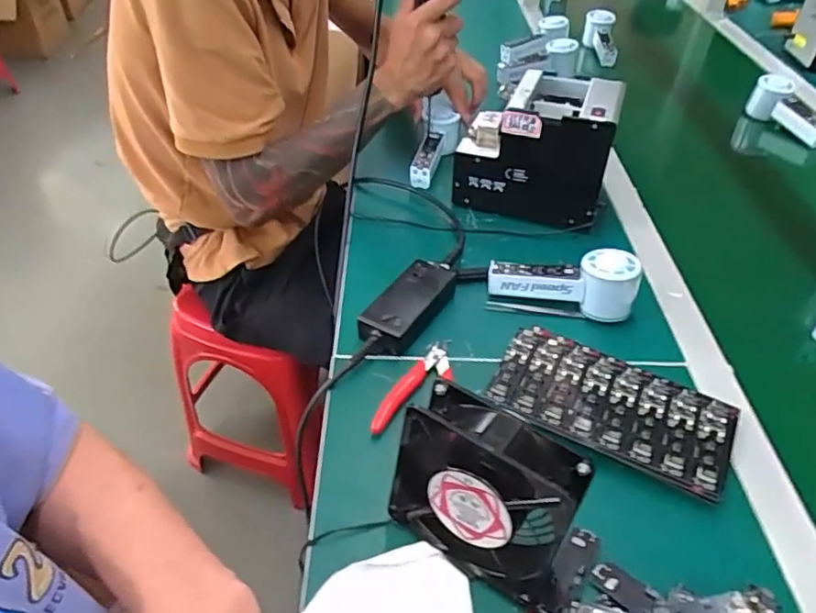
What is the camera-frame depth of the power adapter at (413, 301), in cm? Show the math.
Opposite edges: (453, 269), (374, 352)
Real size across the view ≈ 11.7 cm
Apparent size = √((453 - 374)² + (352 - 269)²) = 115 px
Focal length ≈ 580 px
Depth = focal length × real size / apparent size = 580 × 11.7 / 115 = 59.0 cm
